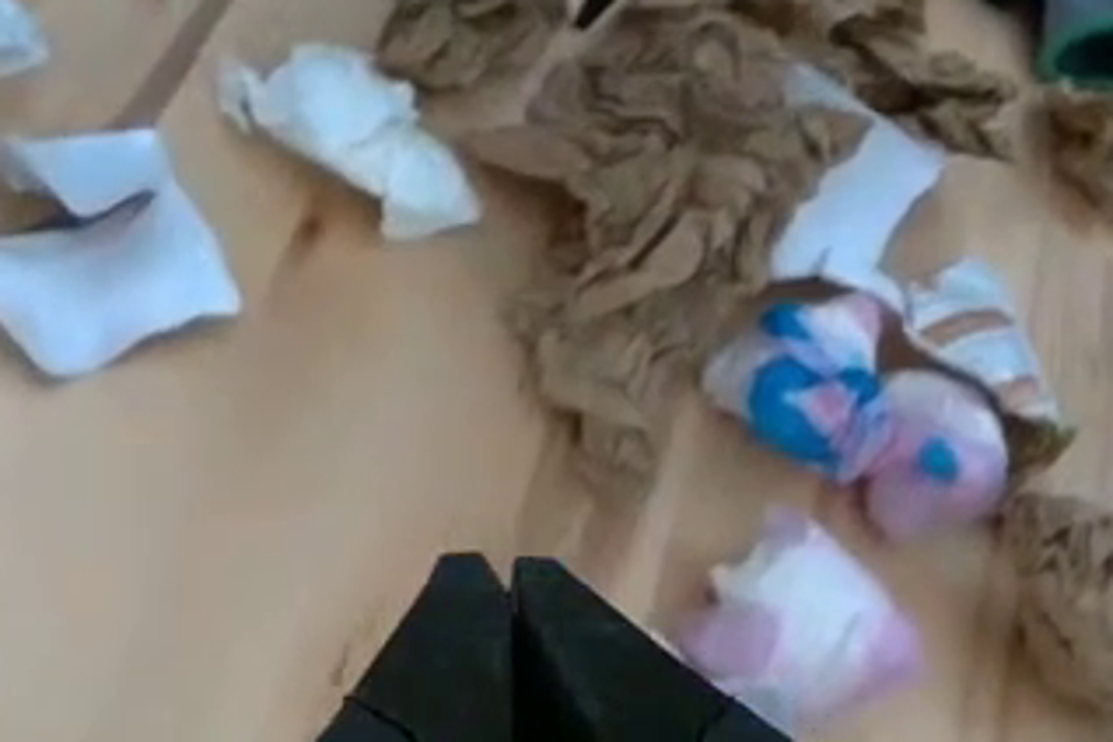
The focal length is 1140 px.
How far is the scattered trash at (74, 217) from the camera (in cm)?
27.5
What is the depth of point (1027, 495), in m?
0.37
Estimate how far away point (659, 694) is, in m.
0.07
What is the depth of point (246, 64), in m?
0.33
